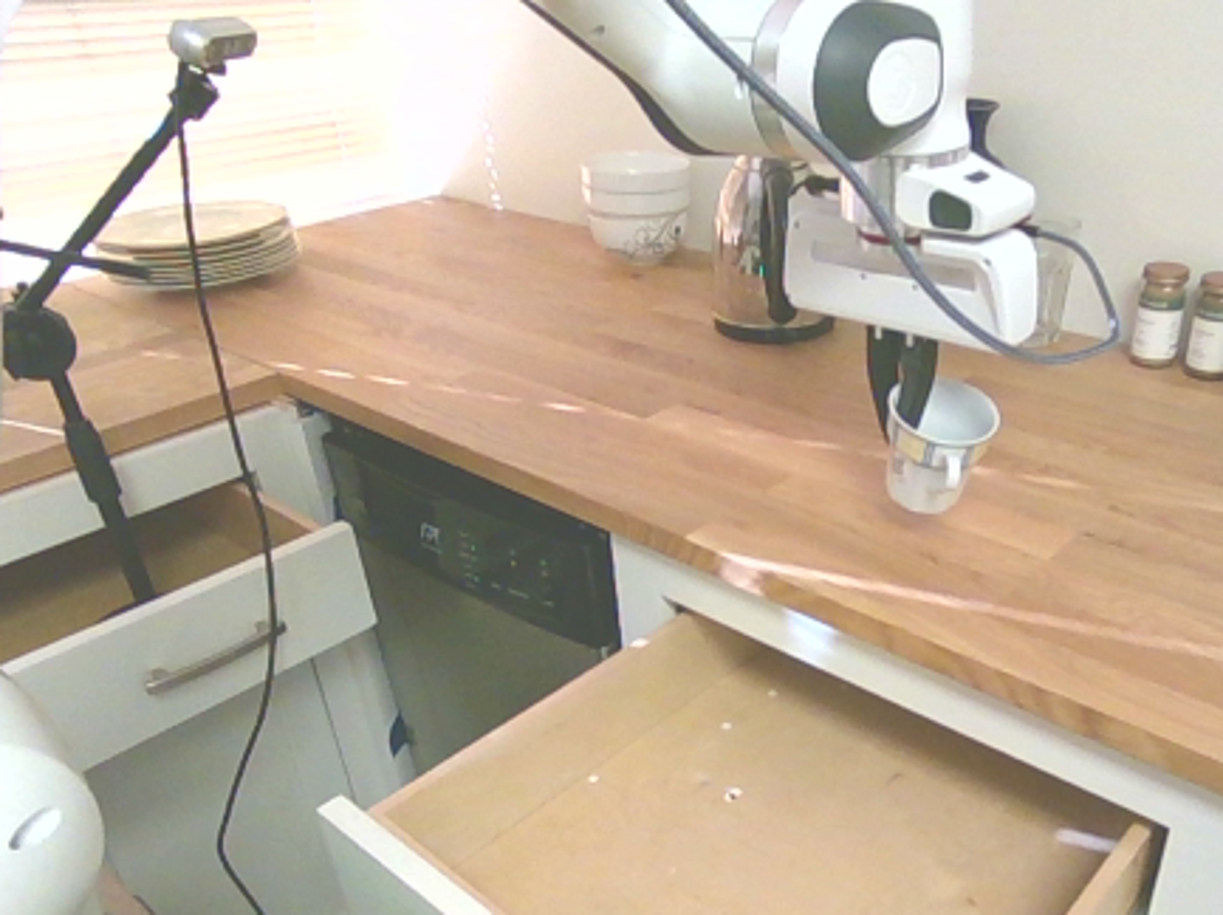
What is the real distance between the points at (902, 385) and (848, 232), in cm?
11.5
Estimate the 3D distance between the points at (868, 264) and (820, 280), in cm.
4.6
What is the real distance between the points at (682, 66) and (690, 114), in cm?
2.7
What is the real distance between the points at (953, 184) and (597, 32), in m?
0.235
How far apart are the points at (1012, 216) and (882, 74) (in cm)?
13.6
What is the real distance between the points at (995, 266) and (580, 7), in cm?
29.1
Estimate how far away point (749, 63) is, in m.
0.626
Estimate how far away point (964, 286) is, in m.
0.733
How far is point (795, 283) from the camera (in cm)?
83.1
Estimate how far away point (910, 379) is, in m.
0.807
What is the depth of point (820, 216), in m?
0.788
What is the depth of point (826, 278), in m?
0.809
